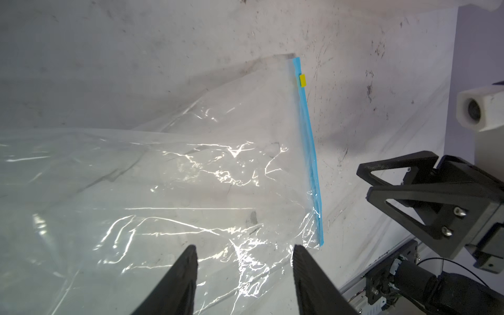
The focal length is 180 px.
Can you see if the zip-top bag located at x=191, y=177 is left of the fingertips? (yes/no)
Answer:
Yes
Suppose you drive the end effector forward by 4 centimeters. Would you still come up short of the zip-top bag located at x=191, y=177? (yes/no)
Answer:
Yes
